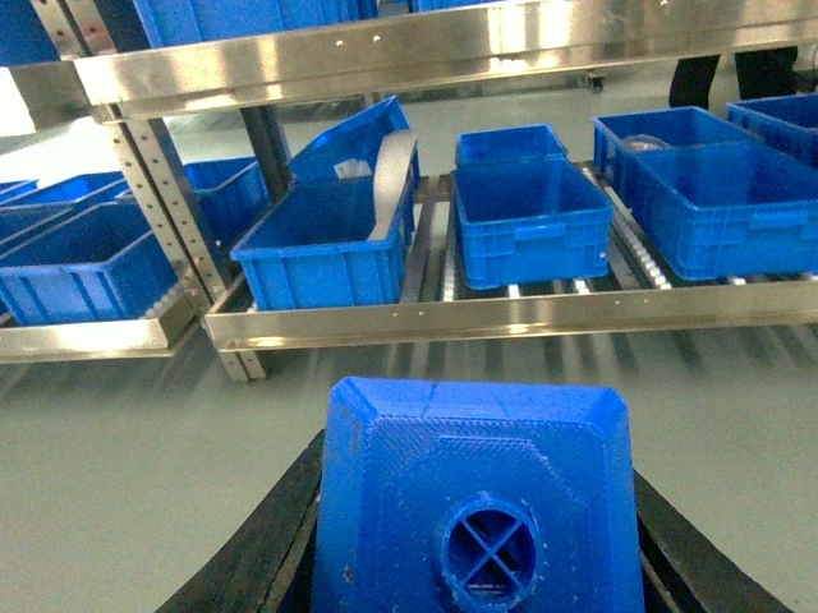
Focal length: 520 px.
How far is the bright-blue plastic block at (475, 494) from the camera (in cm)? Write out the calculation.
Real size ~ 4.3 cm
Edges: (320, 494), (634, 494)
Size in pixels = 634 - 320 = 314 px
Distance = focal length * real size / size in pixels = 520 * 4.3 / 314 = 7.1 cm
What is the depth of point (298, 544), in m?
0.067
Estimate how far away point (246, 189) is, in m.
1.754
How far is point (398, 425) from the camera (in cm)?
6.7
